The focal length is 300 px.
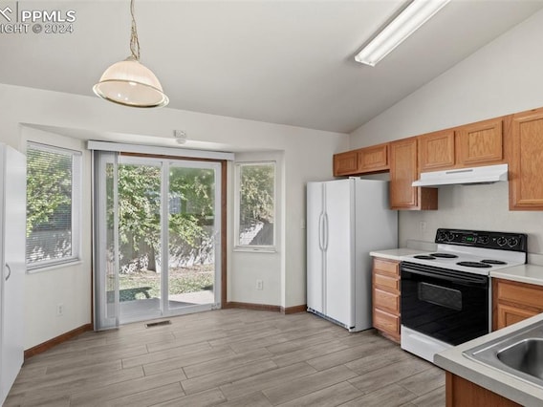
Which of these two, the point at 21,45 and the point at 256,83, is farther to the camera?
the point at 256,83

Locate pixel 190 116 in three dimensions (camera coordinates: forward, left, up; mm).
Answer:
(3644, 978, 1056)

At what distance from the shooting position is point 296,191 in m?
4.33

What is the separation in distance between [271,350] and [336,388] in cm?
83

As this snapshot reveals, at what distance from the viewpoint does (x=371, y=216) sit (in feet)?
12.3

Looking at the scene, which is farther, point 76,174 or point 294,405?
point 76,174

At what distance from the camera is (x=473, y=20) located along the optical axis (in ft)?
9.22

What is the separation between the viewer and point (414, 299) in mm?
3069

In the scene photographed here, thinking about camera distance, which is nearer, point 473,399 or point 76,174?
point 473,399

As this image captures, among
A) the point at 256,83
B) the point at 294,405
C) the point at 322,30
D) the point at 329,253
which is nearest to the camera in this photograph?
the point at 294,405

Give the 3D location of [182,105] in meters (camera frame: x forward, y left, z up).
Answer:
(3.49, 1.04, 1.13)

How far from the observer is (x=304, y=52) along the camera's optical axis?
9.49 feet

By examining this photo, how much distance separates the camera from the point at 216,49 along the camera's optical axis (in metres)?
2.73

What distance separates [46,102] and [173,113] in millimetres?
1222

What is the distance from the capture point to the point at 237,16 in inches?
95.3

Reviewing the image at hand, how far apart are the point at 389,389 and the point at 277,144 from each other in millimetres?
3008

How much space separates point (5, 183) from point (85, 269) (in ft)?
5.90

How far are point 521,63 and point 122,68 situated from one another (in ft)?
11.2

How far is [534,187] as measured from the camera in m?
2.52

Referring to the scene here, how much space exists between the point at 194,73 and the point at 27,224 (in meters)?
2.31

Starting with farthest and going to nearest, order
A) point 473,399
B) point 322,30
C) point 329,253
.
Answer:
point 329,253 > point 322,30 > point 473,399

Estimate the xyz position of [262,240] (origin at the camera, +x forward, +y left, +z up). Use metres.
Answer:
(4.51, 0.14, -0.55)

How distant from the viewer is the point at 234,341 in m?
3.32
